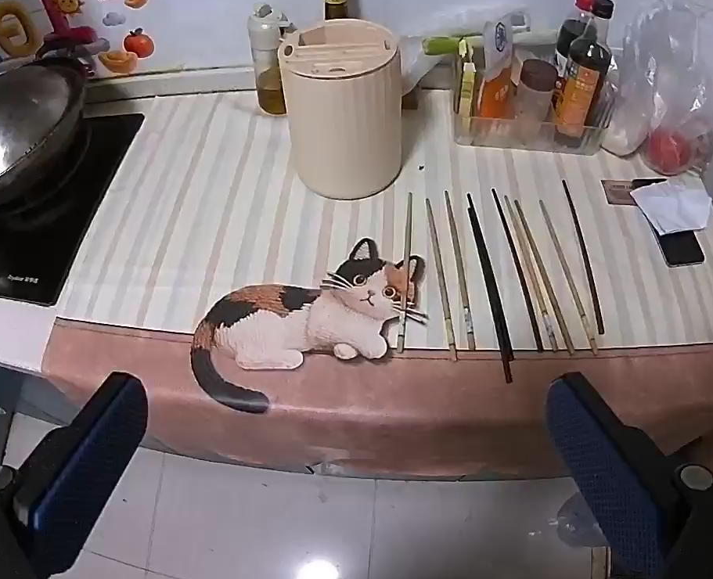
Is the spot at pixel (359,26) or is the spot at pixel (468,466) the farther one from the camera?
the spot at pixel (468,466)
Give a pixel on the cream holder, and its distance along the optical axis in centimetres.
(343,110), 51.3 cm
Would you say the dark chopsticks near (489,283) or the spot at pixel (427,511) is farther from the camera?
the spot at pixel (427,511)
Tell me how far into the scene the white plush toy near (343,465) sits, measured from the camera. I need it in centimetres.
I'd need a view that shows the white plush toy, and this one doesn't.
What is the distance between the camera and the striped cloth near (201,204), in centimetres?
65.1 cm
I need to know which is nearer the camera, the steel pots or the spot at pixel (112,55).
the steel pots
depth of the spot at pixel (77,338)
I need it in centimetres.
55.5 cm
